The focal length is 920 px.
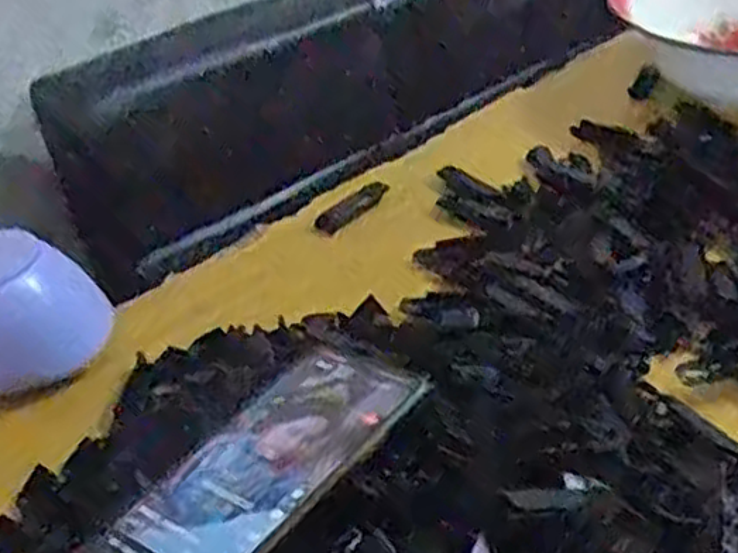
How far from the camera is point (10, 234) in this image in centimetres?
54.9

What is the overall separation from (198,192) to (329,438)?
2.494 feet

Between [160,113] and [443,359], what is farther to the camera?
[160,113]

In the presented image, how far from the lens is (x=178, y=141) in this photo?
3.545 feet

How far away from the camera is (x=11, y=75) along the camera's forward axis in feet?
3.28

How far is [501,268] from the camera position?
1.874 ft

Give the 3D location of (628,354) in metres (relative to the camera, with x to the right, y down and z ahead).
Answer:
(0.139, 0.042, 0.484)

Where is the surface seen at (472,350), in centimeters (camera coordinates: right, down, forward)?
(5.4, 3.9, 47.6)

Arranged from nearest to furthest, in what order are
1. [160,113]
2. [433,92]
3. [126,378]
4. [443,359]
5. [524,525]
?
[524,525] < [443,359] < [126,378] < [160,113] < [433,92]

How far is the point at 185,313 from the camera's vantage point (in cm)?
56.4

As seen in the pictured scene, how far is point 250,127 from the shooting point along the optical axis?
1135 millimetres

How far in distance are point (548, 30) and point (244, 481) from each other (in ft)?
3.87

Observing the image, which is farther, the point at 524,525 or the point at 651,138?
the point at 651,138

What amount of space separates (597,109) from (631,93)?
31 millimetres

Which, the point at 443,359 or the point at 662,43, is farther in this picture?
the point at 662,43

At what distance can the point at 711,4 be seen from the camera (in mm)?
810

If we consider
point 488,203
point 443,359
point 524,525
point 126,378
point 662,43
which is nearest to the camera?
point 524,525

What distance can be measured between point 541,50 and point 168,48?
0.64m

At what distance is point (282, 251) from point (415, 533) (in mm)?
281

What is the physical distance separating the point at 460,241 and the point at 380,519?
271mm

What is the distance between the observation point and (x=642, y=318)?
508 millimetres

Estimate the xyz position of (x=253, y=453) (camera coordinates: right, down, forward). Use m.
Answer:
(-0.053, 0.081, 0.419)

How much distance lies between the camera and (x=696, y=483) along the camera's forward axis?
15.45 inches
